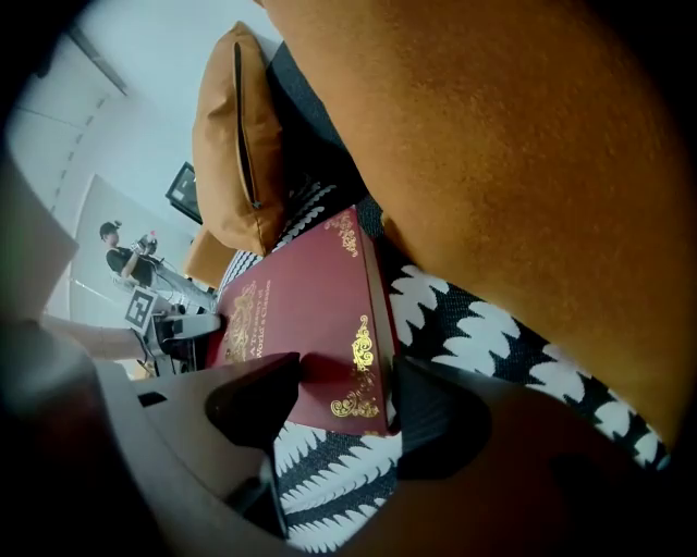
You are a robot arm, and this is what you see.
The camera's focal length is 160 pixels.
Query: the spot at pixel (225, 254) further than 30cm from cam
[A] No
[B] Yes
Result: B
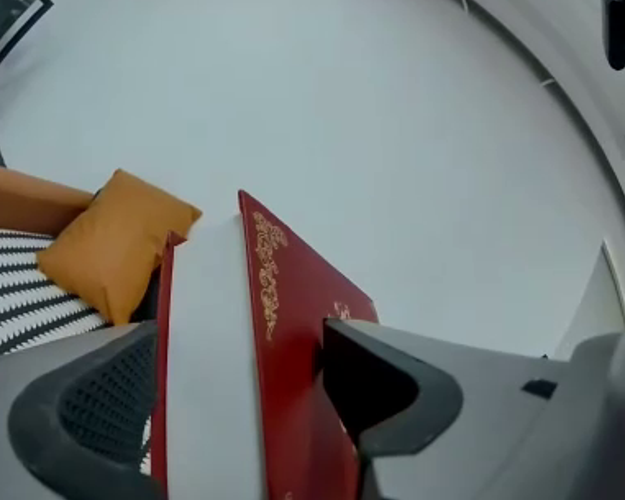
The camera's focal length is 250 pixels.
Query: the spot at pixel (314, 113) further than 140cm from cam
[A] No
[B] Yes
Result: A
